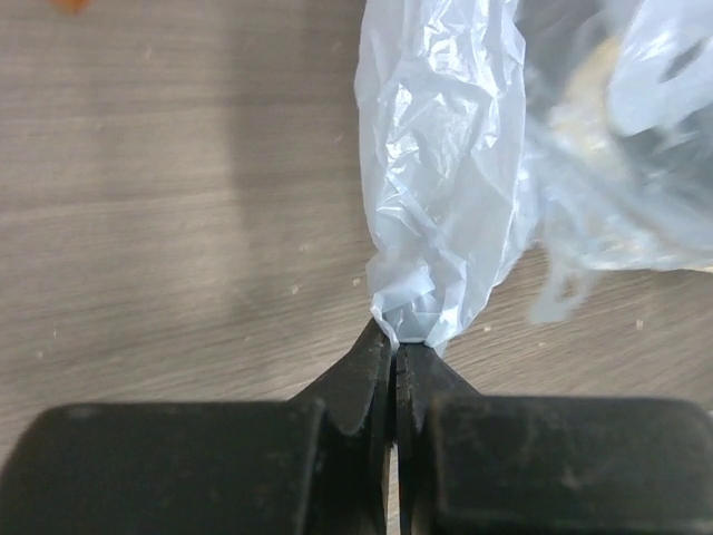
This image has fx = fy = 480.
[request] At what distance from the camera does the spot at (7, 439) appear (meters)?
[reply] About 0.196 m.
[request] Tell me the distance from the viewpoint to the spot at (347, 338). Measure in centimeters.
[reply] About 25.9 cm.
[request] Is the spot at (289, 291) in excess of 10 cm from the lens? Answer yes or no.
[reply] Yes.
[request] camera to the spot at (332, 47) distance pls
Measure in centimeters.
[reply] About 26.9 cm.
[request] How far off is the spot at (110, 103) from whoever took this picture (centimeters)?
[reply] About 22.1 cm.
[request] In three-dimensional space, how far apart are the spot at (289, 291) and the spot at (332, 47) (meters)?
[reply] About 0.137 m.
